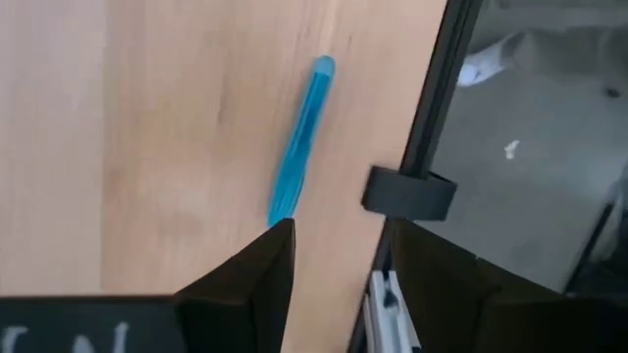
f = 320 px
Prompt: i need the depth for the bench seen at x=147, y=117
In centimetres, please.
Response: 14

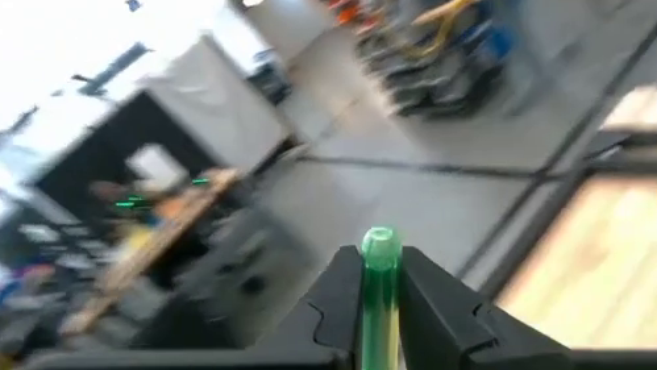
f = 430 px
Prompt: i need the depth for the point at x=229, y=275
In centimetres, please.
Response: 306

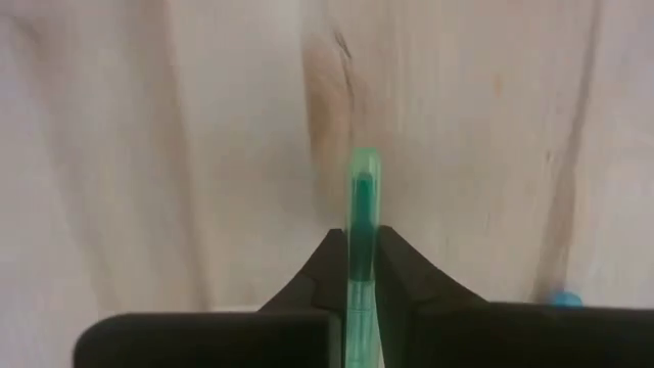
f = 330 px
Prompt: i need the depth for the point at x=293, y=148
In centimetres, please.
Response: 12

